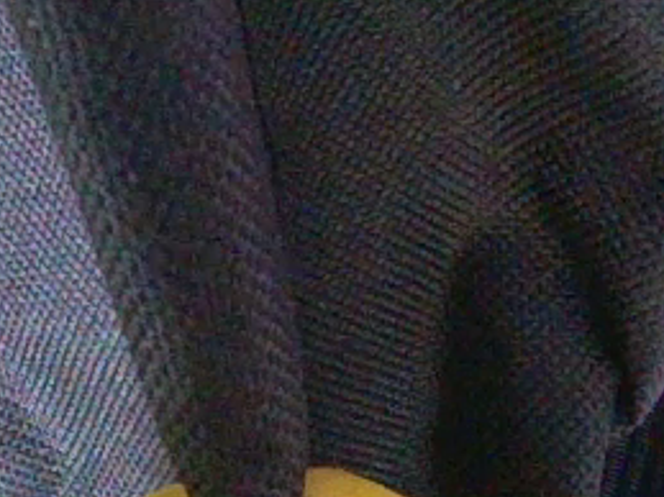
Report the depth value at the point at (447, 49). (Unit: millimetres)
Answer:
Roughly 99 mm.
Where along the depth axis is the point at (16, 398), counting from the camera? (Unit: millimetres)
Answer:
Somewhere near 109 mm.
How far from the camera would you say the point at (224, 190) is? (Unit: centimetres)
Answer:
Its depth is about 7.1 cm.
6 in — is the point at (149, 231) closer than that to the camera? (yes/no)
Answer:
yes
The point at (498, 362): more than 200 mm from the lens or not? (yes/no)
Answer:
no
